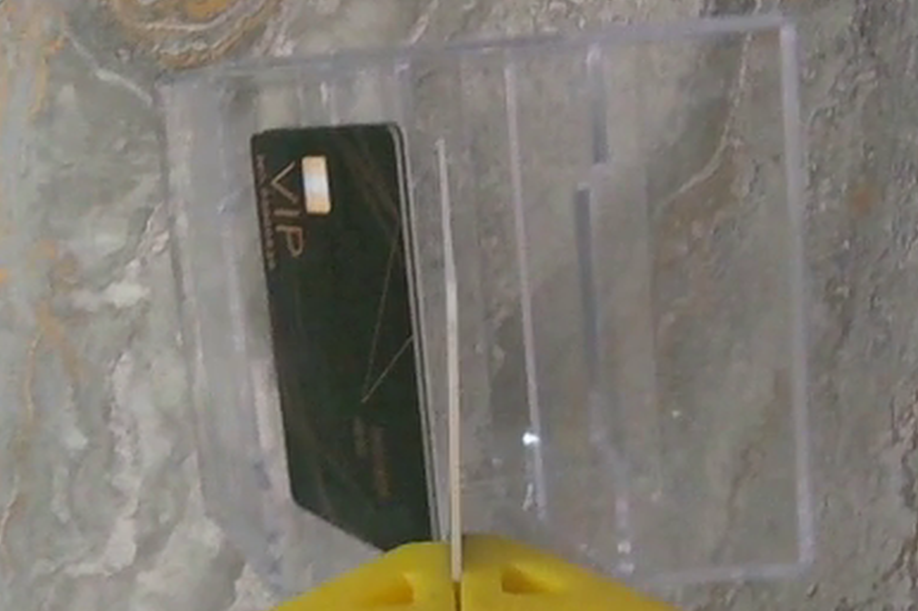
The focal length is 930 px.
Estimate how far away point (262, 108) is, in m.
0.210
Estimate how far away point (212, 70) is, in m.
0.207
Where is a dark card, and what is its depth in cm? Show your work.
Location: (353, 329)
Edges: (324, 126), (366, 543)
Size in the image = sqrt((366 - 324)^2 + (543 - 126)^2) = 419 px
Actual size: about 8.5 cm
Distance from the camera = focal length * actual size / size in the image = 930 * 8.5 / 419 = 18.9 cm
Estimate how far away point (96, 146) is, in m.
0.206
